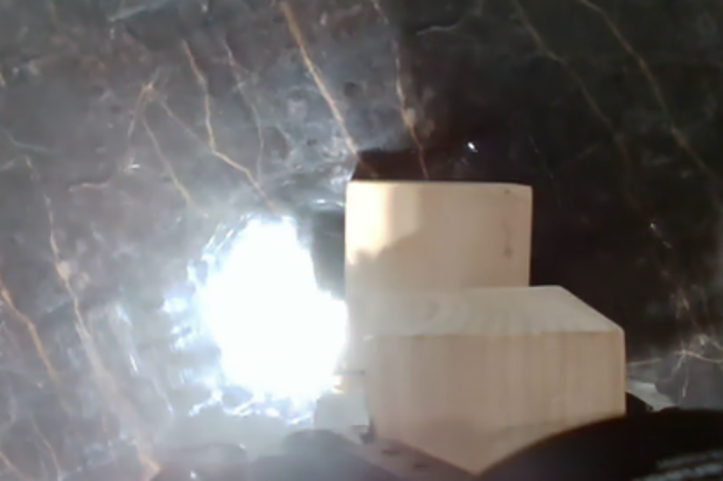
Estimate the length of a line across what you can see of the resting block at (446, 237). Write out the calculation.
Real span ~ 5.8 cm
Opposite edges: (345, 237), (531, 237)
Apparent span = 531 - 345 = 186 px
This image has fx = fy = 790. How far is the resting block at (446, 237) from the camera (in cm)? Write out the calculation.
Depth = focal length * real span / apparent span = 790 * 5.8 / 186 = 24.6 cm
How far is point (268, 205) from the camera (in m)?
0.307
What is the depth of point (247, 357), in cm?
31.1
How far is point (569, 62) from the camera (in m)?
0.300
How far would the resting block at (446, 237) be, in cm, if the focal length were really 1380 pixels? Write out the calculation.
Depth = focal length * real span / apparent span = 1380 * 5.8 / 186 = 43.0 cm
